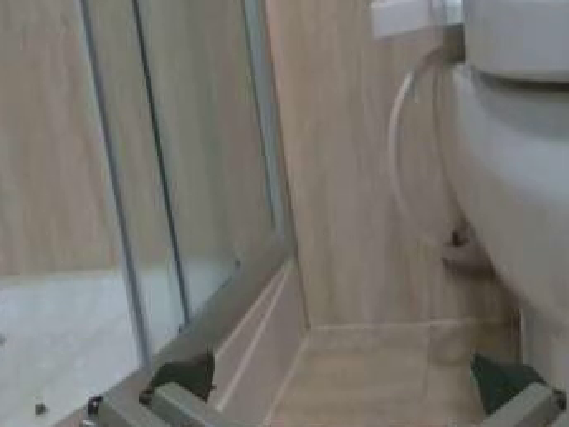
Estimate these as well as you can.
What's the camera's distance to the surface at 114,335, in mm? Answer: about 1105 millimeters
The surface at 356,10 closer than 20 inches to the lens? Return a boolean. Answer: false
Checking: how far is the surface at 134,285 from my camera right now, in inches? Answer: about 29.2 inches
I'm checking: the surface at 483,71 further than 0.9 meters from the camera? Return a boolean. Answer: false
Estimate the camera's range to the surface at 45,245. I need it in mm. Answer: about 1355 millimeters
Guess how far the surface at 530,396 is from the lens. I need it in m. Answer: about 0.158 meters
